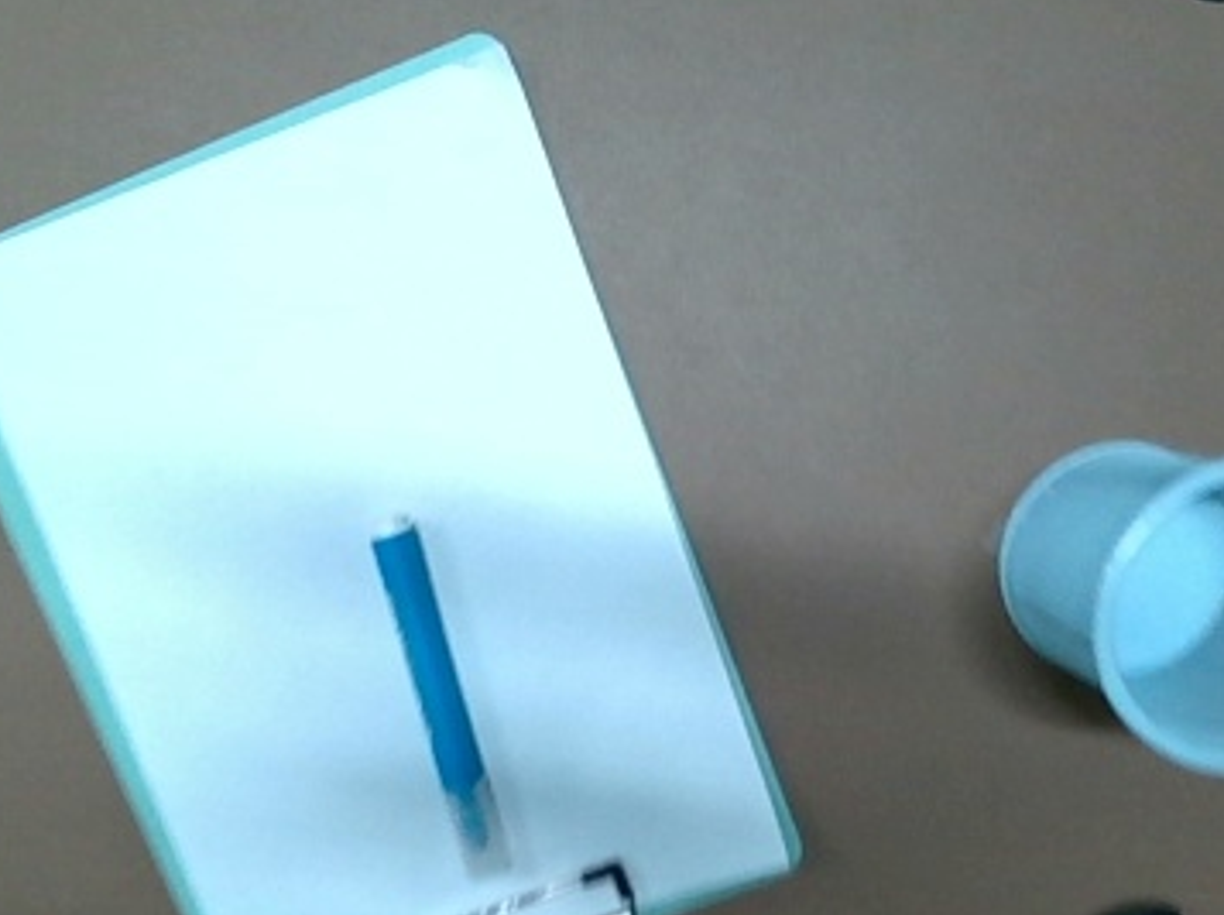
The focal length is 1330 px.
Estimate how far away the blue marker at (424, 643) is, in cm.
48.3
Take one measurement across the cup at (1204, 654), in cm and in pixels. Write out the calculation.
True size ≈ 8.7 cm
Endpoints: (1196, 770), (1219, 459)
Apparent size = √((1219 − 1196)² + (770 − 459)²) = 312 px
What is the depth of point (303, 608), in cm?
47.0
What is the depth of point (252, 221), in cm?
44.7
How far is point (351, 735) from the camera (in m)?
0.48
